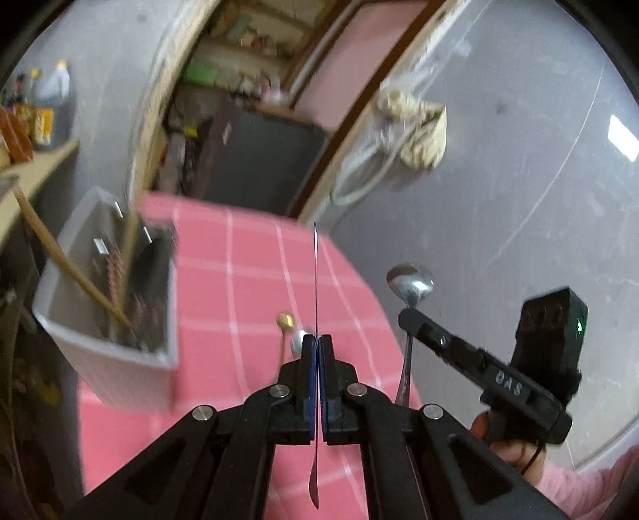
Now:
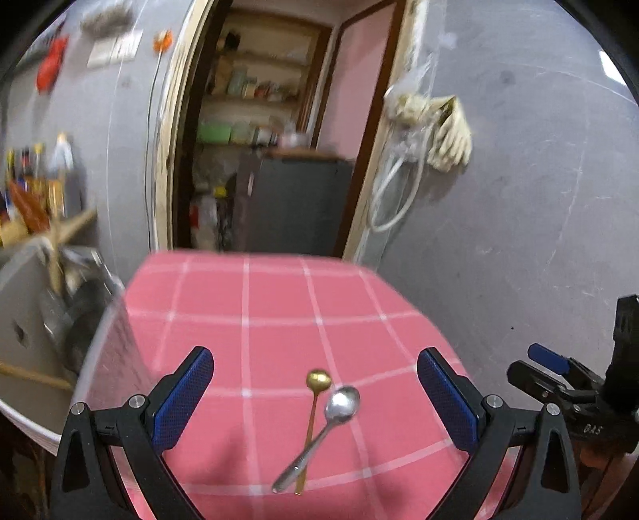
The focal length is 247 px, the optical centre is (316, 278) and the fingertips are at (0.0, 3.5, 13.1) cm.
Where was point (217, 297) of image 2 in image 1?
[205, 244]
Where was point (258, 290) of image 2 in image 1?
[240, 242]
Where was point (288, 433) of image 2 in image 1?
[264, 362]
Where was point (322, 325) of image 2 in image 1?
[289, 281]
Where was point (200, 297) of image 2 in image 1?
[191, 241]
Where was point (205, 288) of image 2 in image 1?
[195, 235]
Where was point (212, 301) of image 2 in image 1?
[201, 247]
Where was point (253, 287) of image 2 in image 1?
[236, 240]
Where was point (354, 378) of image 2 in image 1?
[312, 327]
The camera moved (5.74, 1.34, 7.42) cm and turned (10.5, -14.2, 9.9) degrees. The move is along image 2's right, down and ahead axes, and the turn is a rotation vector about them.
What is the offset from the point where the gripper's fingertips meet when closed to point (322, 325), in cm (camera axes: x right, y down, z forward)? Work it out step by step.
Same point in image 1: (289, 281)
Lens distortion: small
With the camera's turn undone = (289, 281) rotated by (-10.5, 14.2, -9.9) degrees = (355, 326)
Shift in x = 355 − 322 = 33 px
Pixels from centre = 355 − 316 = 39 px
Depth = (focal length × move right − pixels from centre × move ahead) / shift = (247 × 5.74 − 39 × 7.42) / 33 = (1417.78 − 289.38) / 33 = 1128.4 / 33 = 34.2 cm
Right of the camera = (x − centre x) × depth / focal length = (322 − 316) × 34.2 / 247 = 0.8 cm
Down from the camera = (y − centre y) × depth / focal length = (325 − 278) × 34.2 / 247 = 6.5 cm
Offset = (right, down, depth) − fingertips = (0.8, 6.5, 34.2) − (0.0, 3.5, 13.1) = (0.8, 3.0, 21.1) cm
If I closed now, would that point be between the fingertips? no
